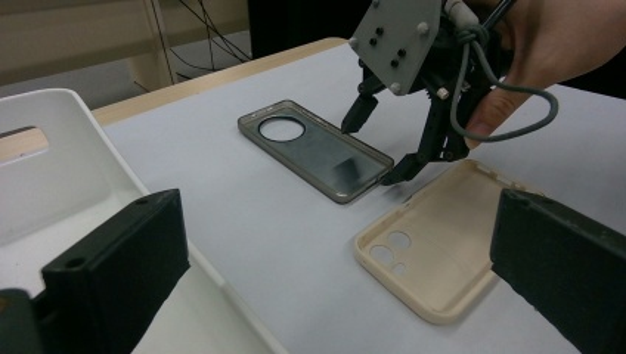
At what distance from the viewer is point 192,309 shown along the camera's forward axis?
19.3 centimetres

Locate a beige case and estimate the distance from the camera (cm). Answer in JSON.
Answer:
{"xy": [436, 255], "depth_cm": 23.6}

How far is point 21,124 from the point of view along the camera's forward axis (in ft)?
0.697

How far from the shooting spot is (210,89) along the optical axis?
49.2cm

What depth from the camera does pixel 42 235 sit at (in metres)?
0.241

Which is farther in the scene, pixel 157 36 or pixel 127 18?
pixel 157 36

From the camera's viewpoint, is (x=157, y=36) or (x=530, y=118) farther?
(x=157, y=36)

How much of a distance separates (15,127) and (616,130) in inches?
23.01

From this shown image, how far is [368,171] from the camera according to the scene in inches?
12.21

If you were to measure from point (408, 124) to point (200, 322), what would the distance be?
308 millimetres

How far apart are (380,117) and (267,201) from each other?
0.643 ft

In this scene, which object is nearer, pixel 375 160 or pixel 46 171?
pixel 46 171

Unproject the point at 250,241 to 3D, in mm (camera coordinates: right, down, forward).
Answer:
(-47, 48, 243)

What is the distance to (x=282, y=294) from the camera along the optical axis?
0.210 m

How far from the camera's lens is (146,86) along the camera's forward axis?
1.891 metres

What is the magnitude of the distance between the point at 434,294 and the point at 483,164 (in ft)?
0.529

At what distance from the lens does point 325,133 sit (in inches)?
14.29

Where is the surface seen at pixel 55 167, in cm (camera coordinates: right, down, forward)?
(-19.1, -0.7, 23.5)
